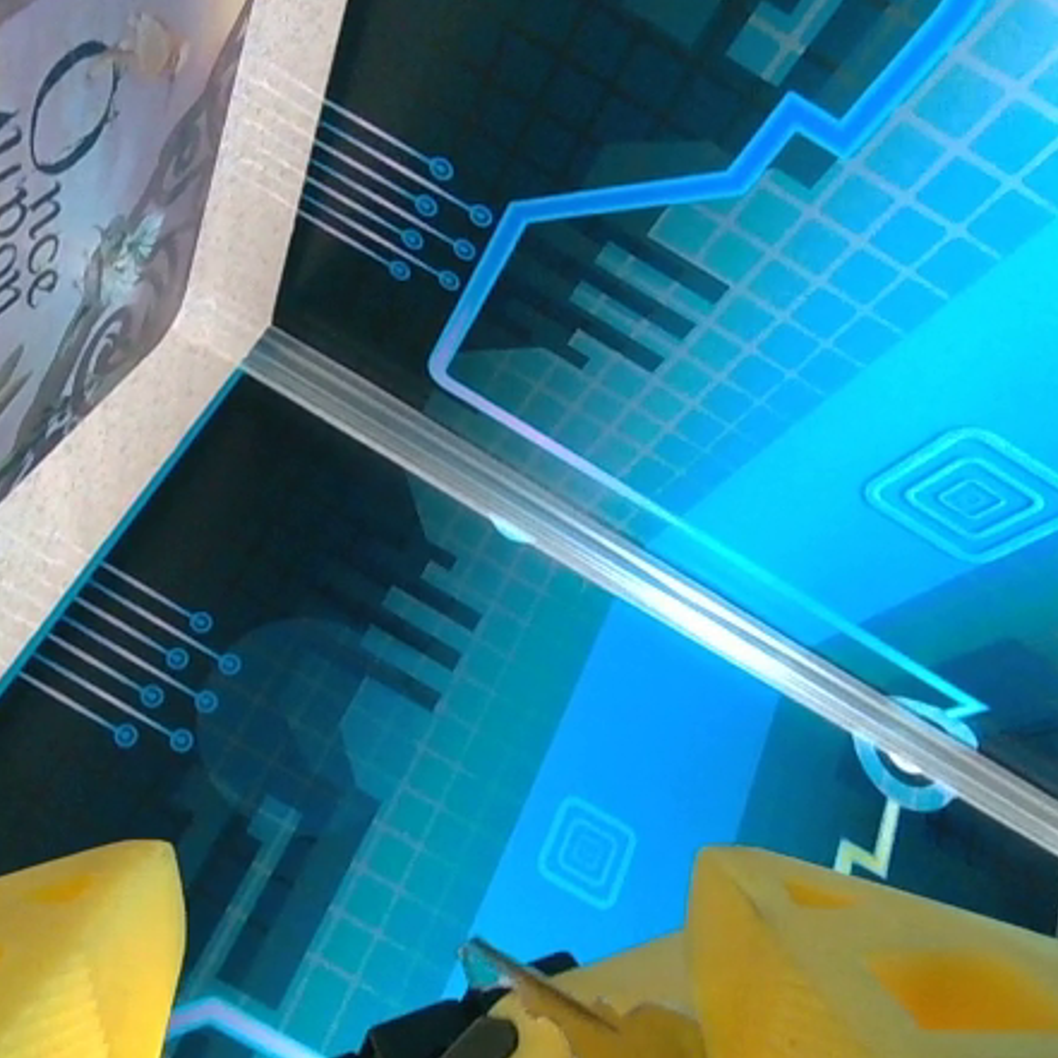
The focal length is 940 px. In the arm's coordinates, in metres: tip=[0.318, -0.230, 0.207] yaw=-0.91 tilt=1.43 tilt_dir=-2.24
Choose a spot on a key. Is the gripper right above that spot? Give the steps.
Key: pixel (545, 1004)
Where the gripper would land: left of the picture
Error right in the picture ≈ -0.014 m (measured parallel to the ground, though from here the point appears right of the landing spot)
Error up in the picture ≈ -0.017 m
Picture right, in the arm's axes = (cos(yaw), sin(yaw)) = (cos(-0.91), sin(-0.91)) = (0.614, -0.790)
Picture up, in the arm's axes = (-sin(yaw), cos(yaw)) = (0.790, 0.614)
Move = error right × picture right + error up × picture up = -0.014 × (0.614, -0.790) + (-0.017) × (0.790, 0.614) = (-0.022, 0.001) m
New position = tip + move = (0.318, -0.230) + (-0.022, 0.001) = (0.296, -0.229) m
Length of the move = √((-0.022)² + 0.001²) = 0.022 m
Lined up (within 0.02 m)? 0.022 ≥ 0.02, so no
